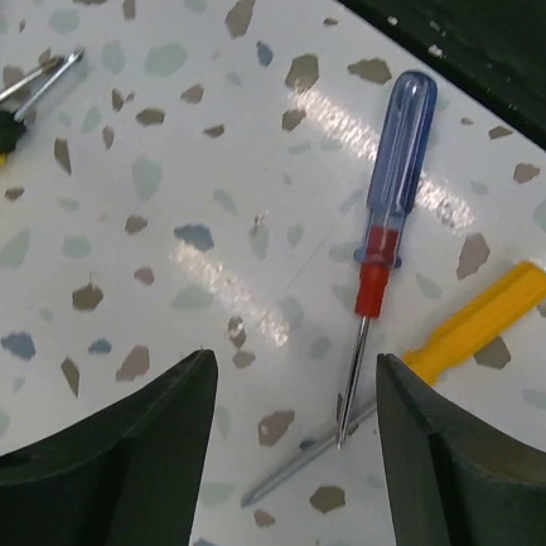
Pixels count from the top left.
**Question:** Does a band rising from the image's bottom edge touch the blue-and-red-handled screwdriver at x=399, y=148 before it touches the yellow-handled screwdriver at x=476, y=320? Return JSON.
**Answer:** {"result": "no"}

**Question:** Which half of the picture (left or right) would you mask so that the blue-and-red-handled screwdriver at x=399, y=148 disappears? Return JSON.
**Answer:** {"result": "right"}

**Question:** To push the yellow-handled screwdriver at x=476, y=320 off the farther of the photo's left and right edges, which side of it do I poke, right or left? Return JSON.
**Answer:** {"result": "right"}

